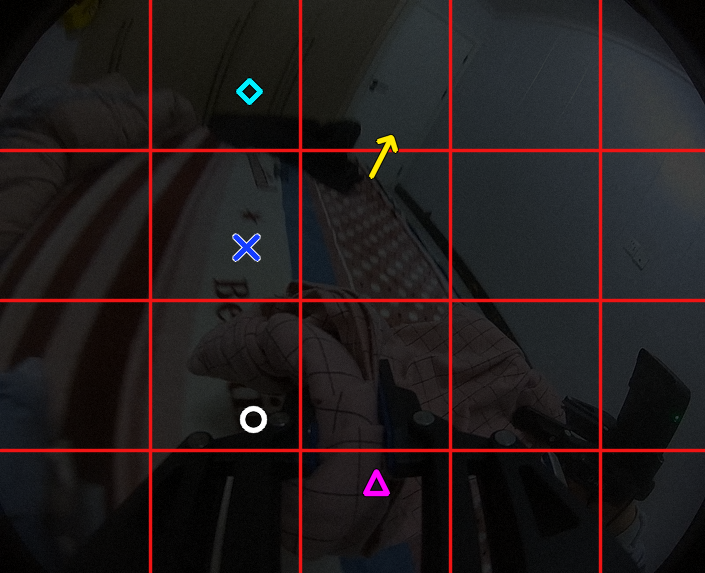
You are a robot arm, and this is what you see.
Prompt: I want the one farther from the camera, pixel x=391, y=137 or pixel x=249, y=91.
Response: pixel x=391, y=137

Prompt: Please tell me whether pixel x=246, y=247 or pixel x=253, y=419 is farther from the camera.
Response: pixel x=246, y=247

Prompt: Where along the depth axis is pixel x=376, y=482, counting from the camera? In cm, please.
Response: 7.2

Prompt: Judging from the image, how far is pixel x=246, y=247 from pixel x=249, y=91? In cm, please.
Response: 152.8

